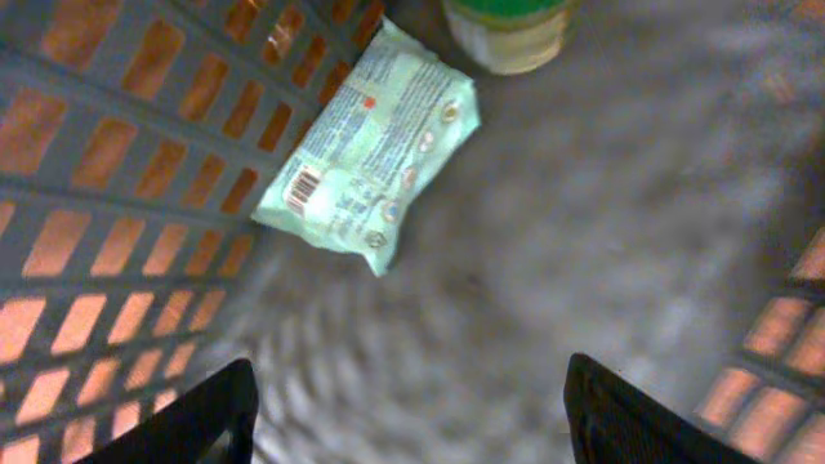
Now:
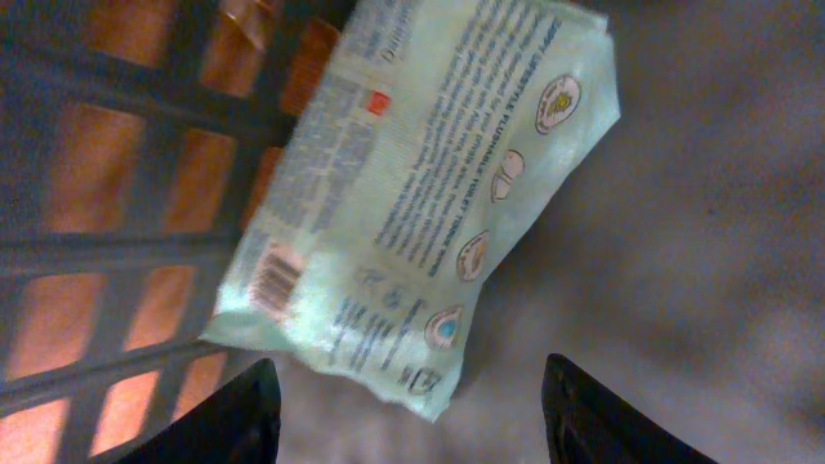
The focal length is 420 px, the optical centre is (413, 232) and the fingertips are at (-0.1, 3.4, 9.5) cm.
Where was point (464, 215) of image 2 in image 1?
[406, 156]
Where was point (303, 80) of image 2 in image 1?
[332, 86]
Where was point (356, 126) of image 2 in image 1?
[357, 112]
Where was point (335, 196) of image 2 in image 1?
[343, 144]
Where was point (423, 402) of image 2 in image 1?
[375, 255]
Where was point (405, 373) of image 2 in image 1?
[369, 234]
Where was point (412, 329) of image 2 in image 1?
[375, 209]
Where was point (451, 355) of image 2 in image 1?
[393, 227]
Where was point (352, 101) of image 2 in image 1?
[356, 99]
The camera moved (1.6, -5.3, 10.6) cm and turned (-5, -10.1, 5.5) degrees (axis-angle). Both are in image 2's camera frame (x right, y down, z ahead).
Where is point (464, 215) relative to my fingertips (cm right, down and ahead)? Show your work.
In image 1: (406, 156)
Lens distortion: small
Corrected for the turn = (406, 156) rotated by (5, 10.1, -5.5) degrees = (472, 114)
Parallax in y = 114 - 215 = -101 px
Pixels from centre = 114 - 232 = -118 px
Depth = (focal length · move down - pixels from centre · move ahead) / parallax = (420 · (-5.3) - (-118) · 10.6) / (-101) = (-2226 - (-1250.8)) / (-101) = -975.2 / (-101) = 9.7 cm
Right of the camera = (x - centre x) · depth / focal length = (464 - 413) · 9.7 / 420 = 1.2 cm
Down from the camera = (y - centre y) · depth / focal length = (215 - 232) · 9.7 / 420 = -0.4 cm
Offset = (right, down, depth) - fingertips = (1.2, -0.4, 9.7) - (-0.1, 3.4, 9.5) = (1.3, -3.8, 0.2) cm
Between the fingers? no
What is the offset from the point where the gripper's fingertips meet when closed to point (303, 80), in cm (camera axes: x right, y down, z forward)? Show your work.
In image 1: (332, 86)
Lens distortion: small
Corrected for the turn = (332, 86) rotated by (5, 10.1, -5.5) degrees = (390, 52)
Parallax in x = 390 - 303 = 87 px
Pixels from centre = 390 - 413 = -23 px
Depth = (focal length · move right - pixels from centre · move ahead) / parallax = (420 · 1.6 - (-23) · 10.6) / 87 = (672 - (-243.8)) / 87 = 915.8 / 87 = 10.5 cm
Right of the camera = (x - centre x) · depth / focal length = (303 - 413) · 10.5 / 420 = -2.8 cm
Down from the camera = (y - centre y) · depth / focal length = (80 - 232) · 10.5 / 420 = -3.8 cm
Offset = (right, down, depth) - fingertips = (-2.8, -3.8, 10.5) - (-0.1, 3.4, 9.5) = (-2.7, -7.2, 1.0) cm
Between the fingers? no
